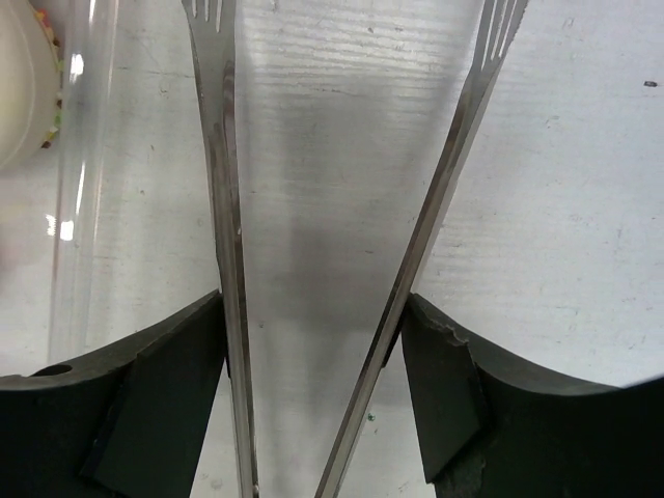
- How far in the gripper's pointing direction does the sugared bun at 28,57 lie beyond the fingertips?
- 3.5 centimeters.
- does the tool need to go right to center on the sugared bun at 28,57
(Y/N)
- N.
